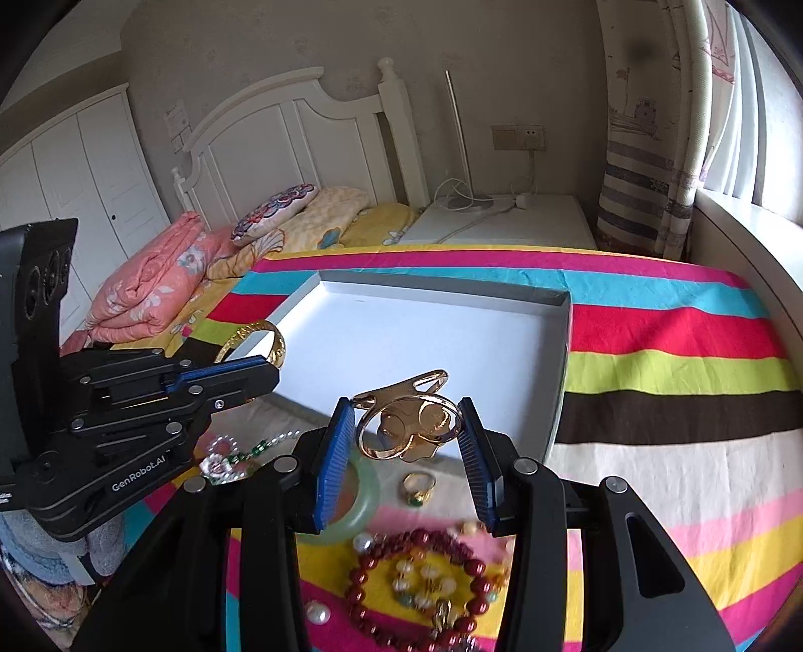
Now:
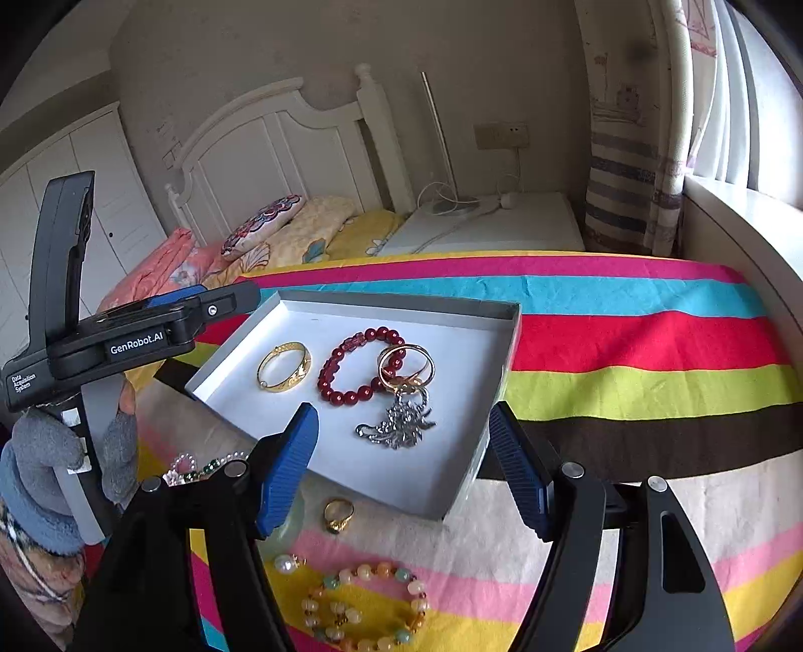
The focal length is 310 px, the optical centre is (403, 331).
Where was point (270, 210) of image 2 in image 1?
[284, 197]
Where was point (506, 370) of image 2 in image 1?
[569, 349]
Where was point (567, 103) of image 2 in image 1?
[583, 110]
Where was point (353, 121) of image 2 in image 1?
[372, 114]
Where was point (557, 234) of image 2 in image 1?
[570, 235]
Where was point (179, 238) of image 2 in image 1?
[187, 222]
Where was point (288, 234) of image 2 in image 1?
[303, 222]
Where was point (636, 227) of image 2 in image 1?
[647, 233]
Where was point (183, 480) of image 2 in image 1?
[226, 467]
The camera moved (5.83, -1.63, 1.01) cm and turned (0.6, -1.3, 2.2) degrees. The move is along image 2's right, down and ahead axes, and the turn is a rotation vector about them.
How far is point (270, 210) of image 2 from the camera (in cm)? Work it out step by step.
Same point in image 1: (284, 197)
Lens distortion: too large to triangulate
Depth ≈ 97.6 cm
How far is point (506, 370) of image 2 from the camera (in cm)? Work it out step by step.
Same point in image 1: (569, 349)
Lens distortion: too large to triangulate
Depth ≈ 18.6 cm
